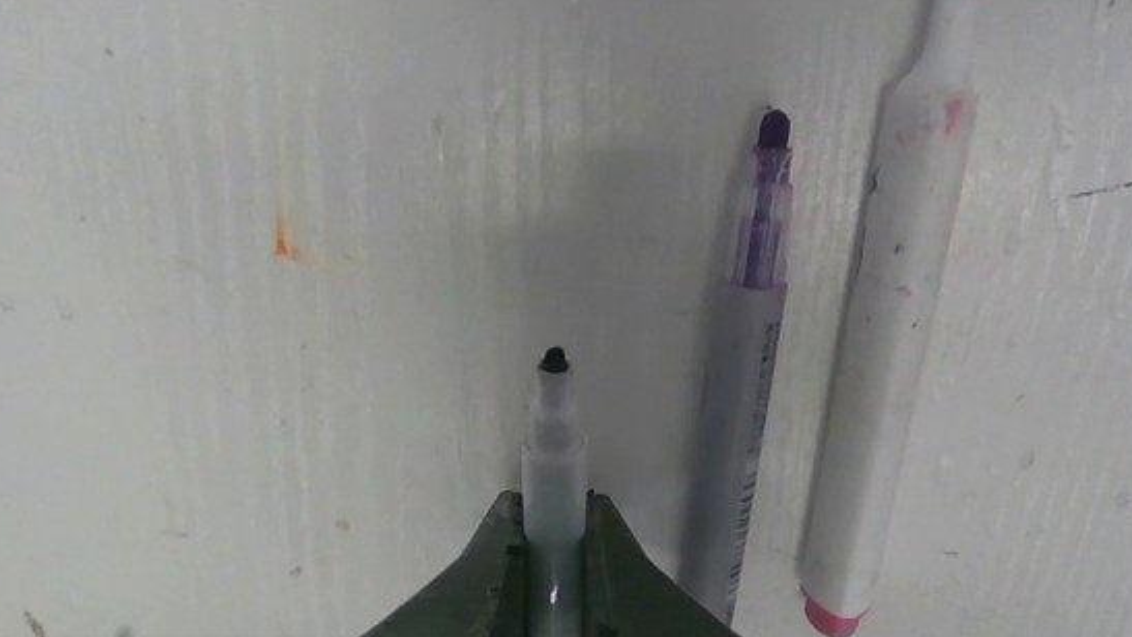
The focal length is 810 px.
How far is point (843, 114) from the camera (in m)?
0.121
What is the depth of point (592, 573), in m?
0.107
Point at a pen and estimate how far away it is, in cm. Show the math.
Position in the image: (924, 141)
Endpoints: (854, 273), (938, 288)
Apparent size = sqrt((938 - 854)^2 + (288 - 273)^2) = 85 px
Real size: about 1.3 cm
Depth = focal length * real size / apparent size = 810 * 1.3 / 85 = 12.4 cm
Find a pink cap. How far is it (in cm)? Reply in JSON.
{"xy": [826, 623], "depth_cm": 14.5}
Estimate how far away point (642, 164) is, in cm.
12.8
